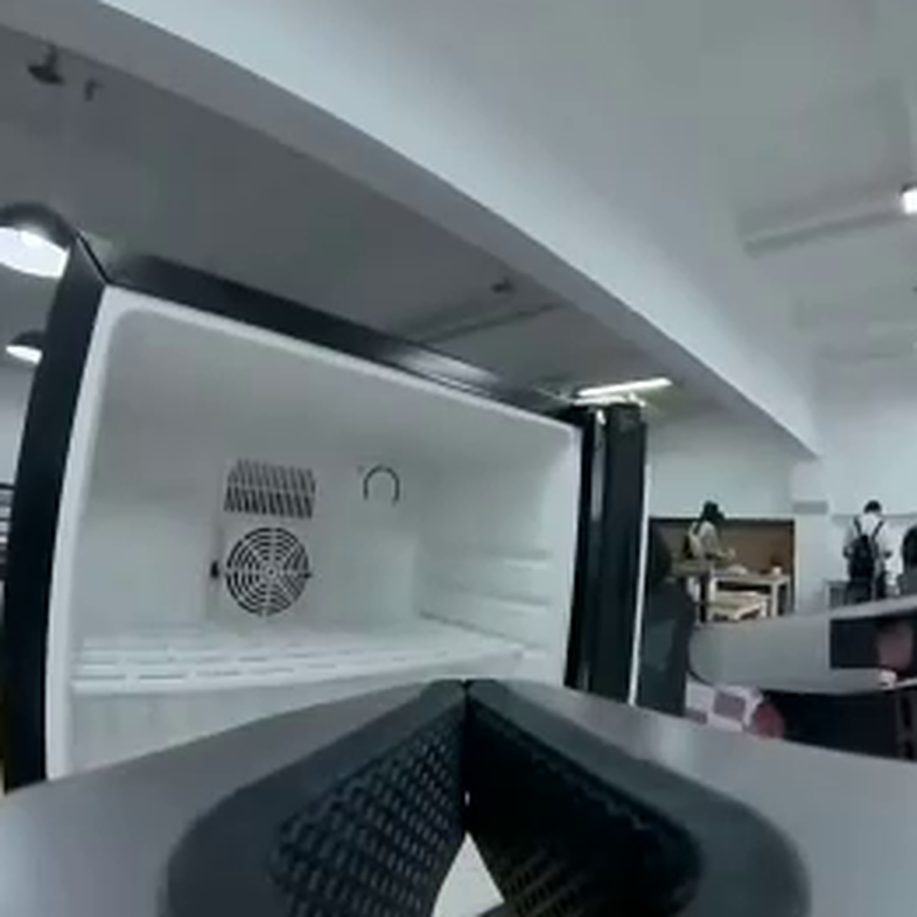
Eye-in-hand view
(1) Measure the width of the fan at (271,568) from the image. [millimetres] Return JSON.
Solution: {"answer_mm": 83}
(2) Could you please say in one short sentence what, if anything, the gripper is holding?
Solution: The gripper is not holding anything.
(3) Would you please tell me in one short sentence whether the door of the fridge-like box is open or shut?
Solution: The door is open.
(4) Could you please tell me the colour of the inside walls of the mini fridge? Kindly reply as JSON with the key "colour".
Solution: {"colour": "white"}
